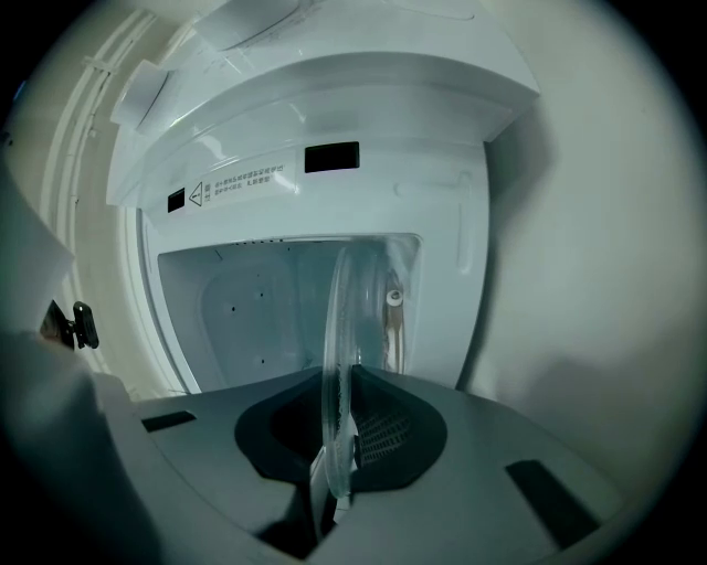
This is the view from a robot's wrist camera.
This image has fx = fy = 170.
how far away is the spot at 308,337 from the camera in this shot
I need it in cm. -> Around 35.1cm.
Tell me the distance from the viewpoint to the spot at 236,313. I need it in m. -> It's 0.186m away.
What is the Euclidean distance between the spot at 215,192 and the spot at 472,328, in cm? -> Estimated: 13.8cm.
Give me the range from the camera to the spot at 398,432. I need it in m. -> Approximately 0.064m.
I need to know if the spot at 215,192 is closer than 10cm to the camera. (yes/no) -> Yes
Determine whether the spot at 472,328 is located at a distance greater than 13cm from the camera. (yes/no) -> No
